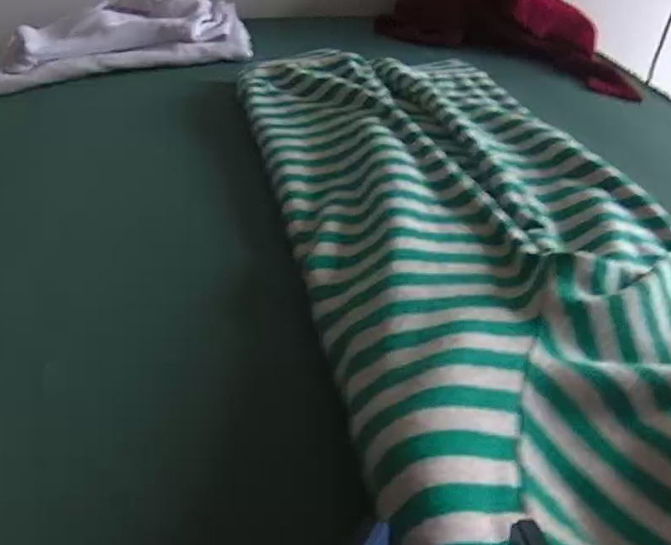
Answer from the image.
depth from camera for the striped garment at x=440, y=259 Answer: approx. 26.9cm
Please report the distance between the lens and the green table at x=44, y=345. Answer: approx. 26.2cm
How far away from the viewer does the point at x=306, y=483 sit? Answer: approx. 20.8cm
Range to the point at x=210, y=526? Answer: approx. 19.3cm
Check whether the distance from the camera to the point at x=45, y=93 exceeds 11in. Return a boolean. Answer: true
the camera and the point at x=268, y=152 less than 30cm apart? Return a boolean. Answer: false
